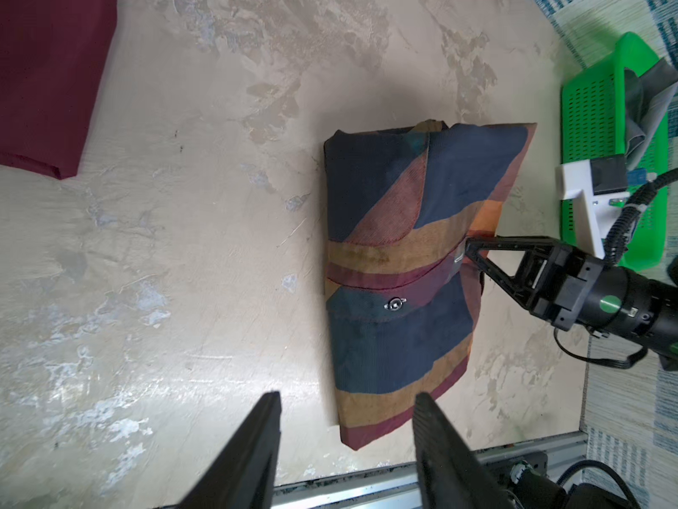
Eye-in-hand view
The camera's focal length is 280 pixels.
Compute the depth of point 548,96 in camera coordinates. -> roughly 50.8 centimeters
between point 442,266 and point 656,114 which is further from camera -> point 656,114
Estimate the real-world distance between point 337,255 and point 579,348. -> roughly 66.3 centimeters
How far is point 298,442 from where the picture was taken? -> roughly 28.4 centimeters
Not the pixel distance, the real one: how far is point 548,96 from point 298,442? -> roughly 65.7 centimeters
